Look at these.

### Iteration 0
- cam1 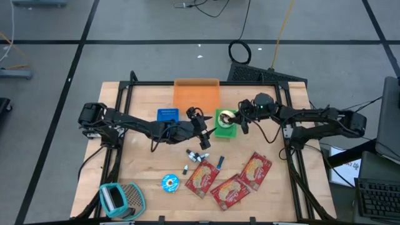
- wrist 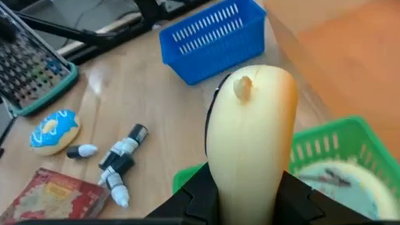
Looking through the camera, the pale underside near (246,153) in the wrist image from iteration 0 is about 6.9 cm away.

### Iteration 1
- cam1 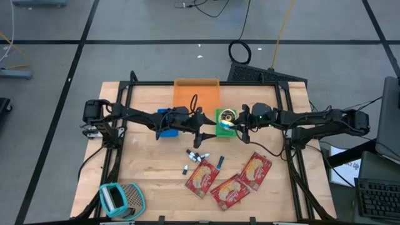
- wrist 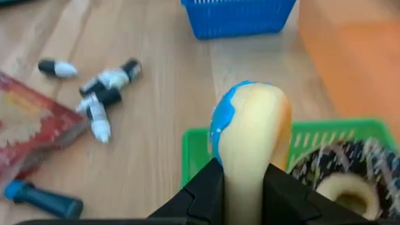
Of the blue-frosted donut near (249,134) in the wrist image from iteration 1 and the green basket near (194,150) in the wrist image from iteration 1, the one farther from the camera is the green basket.
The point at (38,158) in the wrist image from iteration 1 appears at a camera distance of 24.2 cm.
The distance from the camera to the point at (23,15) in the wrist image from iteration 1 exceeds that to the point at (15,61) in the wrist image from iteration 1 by 8.1 cm.
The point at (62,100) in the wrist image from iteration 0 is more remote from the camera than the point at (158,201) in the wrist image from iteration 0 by 27.2 cm.
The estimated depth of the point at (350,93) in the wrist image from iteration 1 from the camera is 27.4 cm.
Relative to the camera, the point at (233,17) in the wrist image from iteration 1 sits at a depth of 33.3 cm.
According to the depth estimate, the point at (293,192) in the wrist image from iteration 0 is 7.0 cm from the camera.
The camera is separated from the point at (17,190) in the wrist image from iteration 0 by 38.4 cm.
